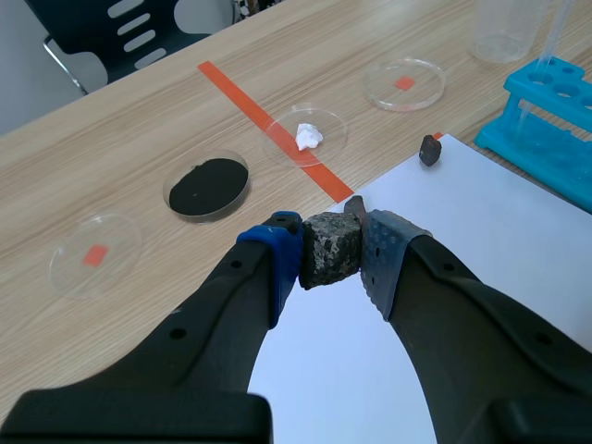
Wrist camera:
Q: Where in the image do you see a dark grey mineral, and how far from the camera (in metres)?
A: (328, 252), 0.140 m
